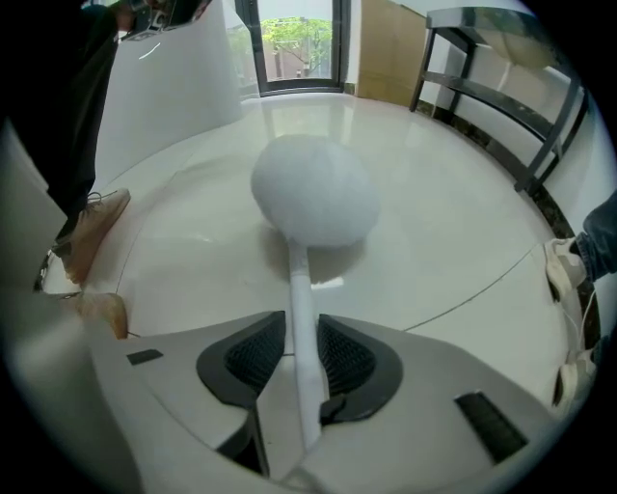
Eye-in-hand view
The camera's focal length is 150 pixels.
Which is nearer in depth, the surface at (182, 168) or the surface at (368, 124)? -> surface at (182, 168)
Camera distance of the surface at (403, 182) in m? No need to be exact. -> 0.24
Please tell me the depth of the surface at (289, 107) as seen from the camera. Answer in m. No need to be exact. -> 0.57
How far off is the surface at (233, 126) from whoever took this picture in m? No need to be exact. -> 0.45
